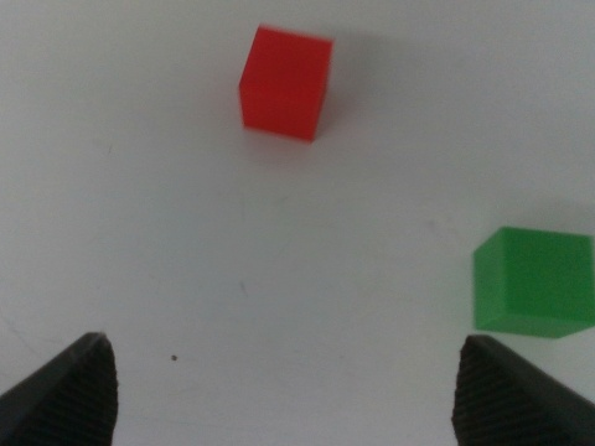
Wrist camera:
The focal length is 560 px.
In this photo, of the point at column 412, row 397 and the point at column 21, row 53, the more distant one is the point at column 21, row 53.
Measured from the camera, the point at column 151, row 205 is 37.2 cm away.
From where the picture was taken, the point at column 197, row 291 is about 35.4 cm away.
Looking through the camera, the point at column 232, row 128 is about 39.5 cm away.
The distance from the camera to the point at column 379, row 299 is 35.9 cm.
Going straight from the point at column 296, row 87 to the point at column 379, row 299 covers 14.2 cm.
